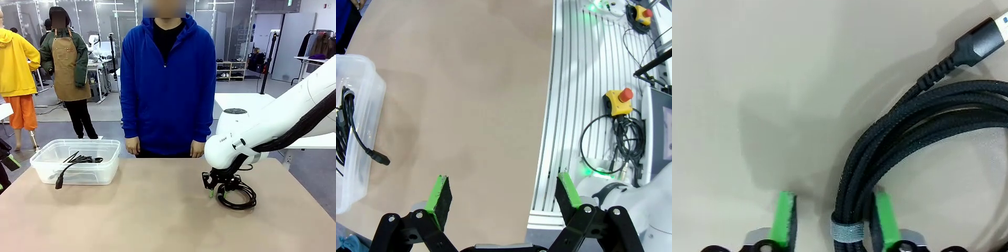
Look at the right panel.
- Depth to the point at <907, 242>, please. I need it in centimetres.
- I'd say 10.7 cm.
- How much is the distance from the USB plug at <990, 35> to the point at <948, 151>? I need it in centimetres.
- Roughly 6.0 cm.
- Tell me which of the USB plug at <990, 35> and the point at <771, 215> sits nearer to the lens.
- Should be the USB plug at <990, 35>.
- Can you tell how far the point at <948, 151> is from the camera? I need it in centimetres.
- About 14.7 cm.
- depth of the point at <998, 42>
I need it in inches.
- Maybe 4.8 in.
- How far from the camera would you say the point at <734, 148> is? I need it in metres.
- Around 0.148 m.
